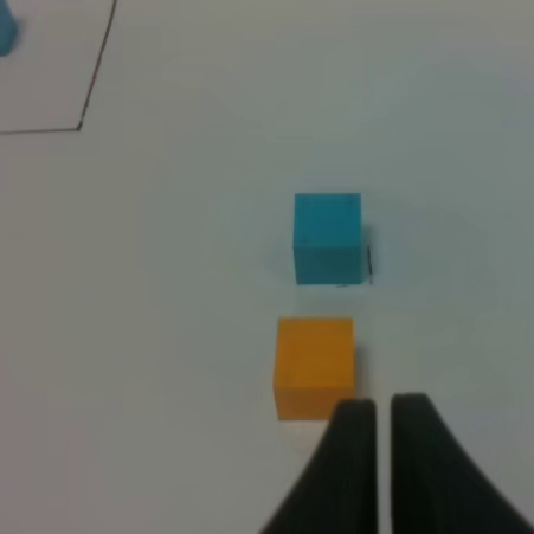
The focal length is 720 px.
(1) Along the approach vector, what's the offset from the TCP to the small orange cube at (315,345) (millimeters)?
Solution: 226mm.
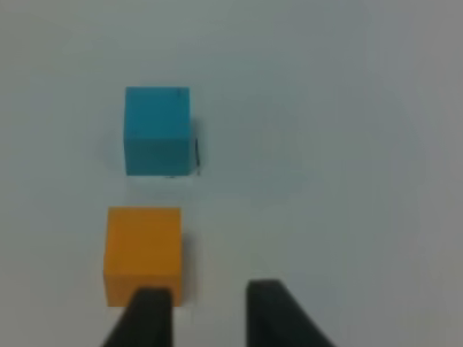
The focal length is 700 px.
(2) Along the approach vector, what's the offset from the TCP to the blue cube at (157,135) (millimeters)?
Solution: 285mm.
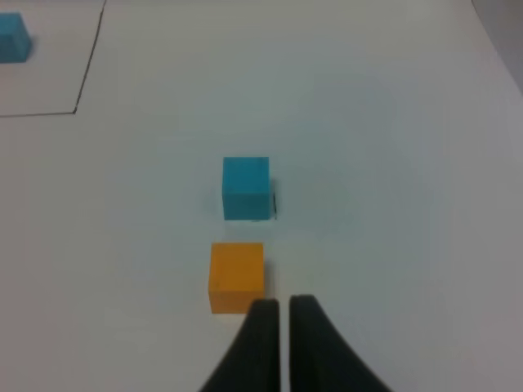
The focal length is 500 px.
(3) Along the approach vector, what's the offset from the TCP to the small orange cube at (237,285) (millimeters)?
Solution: 210mm.
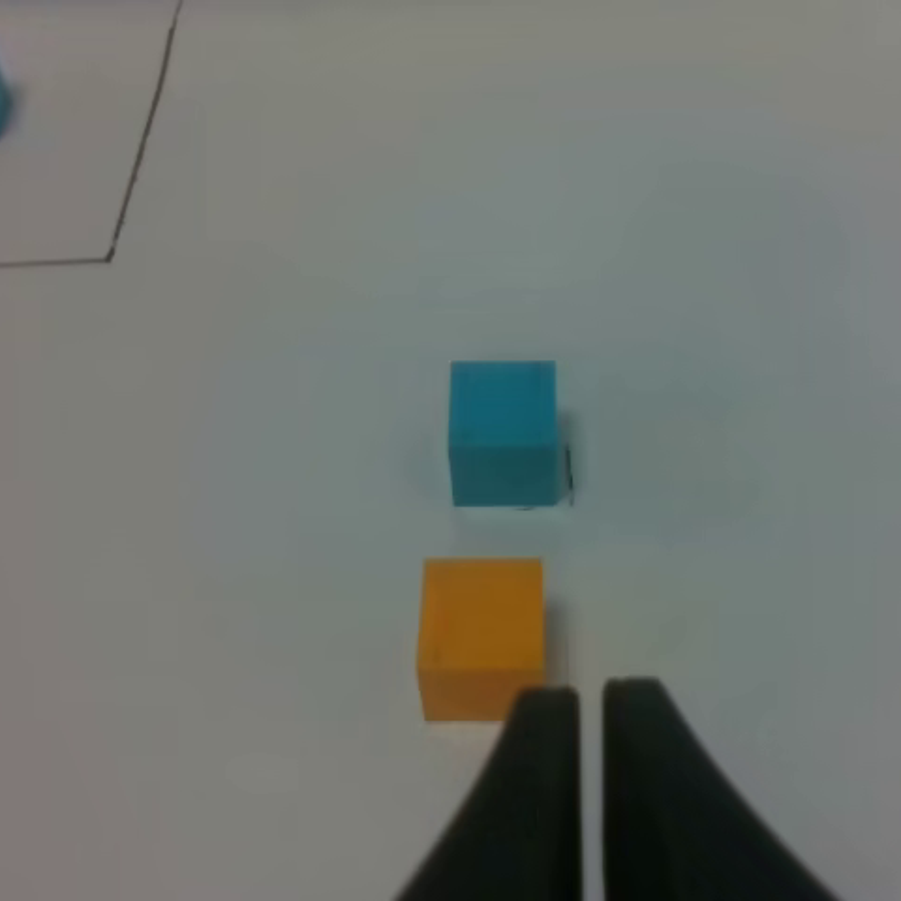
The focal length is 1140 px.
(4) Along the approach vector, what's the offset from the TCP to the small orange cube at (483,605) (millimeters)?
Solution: 225mm.
